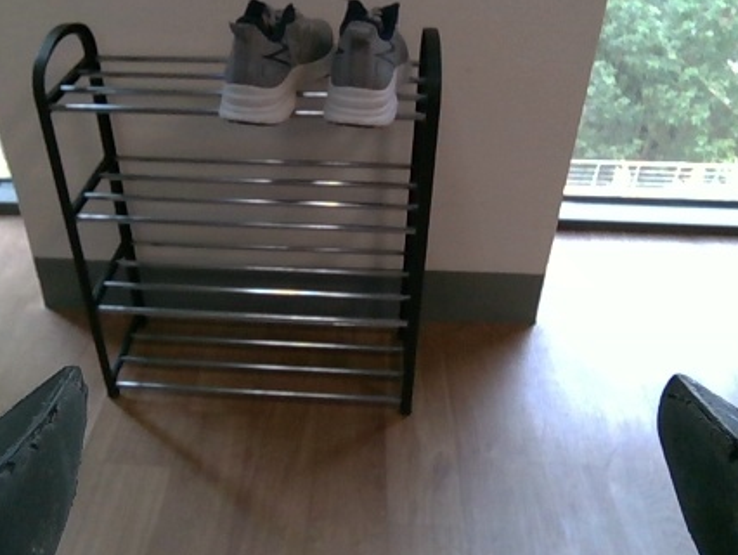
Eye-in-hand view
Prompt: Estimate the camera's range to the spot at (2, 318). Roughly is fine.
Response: Around 122 cm.

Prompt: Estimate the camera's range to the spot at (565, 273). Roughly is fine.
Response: Around 141 cm.

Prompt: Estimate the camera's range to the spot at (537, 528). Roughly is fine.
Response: Around 94 cm.

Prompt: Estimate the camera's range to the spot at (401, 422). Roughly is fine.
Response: Around 107 cm.

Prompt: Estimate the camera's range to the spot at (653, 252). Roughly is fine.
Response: Around 149 cm.

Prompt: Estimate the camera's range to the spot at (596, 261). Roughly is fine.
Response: Around 145 cm.

